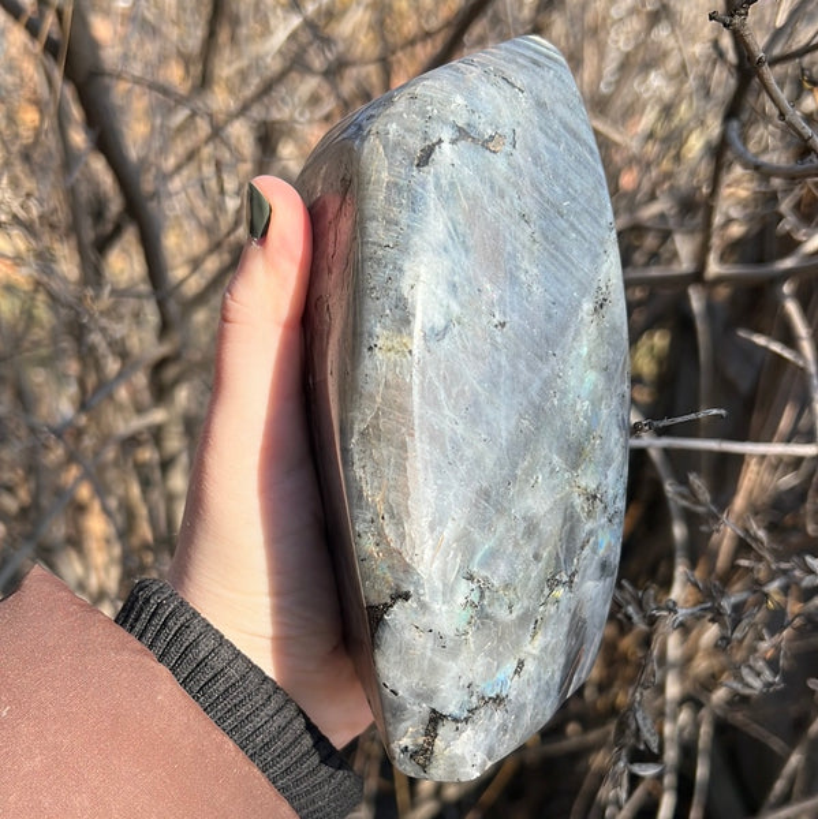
How wide is the large gray stone seen at (466,397) from the gripper's point of view in centimeters? Leave out the unit.
Answer:
7.6
How long is the large gray stone seen at (466,397), measured along its longest visible side in centimeters? Leave out the unit.
Answer:
17.5
From the camera, how far is the large gray stone seen at (466,397) in centimeters? Leave out the unit.
Answer:
30.9
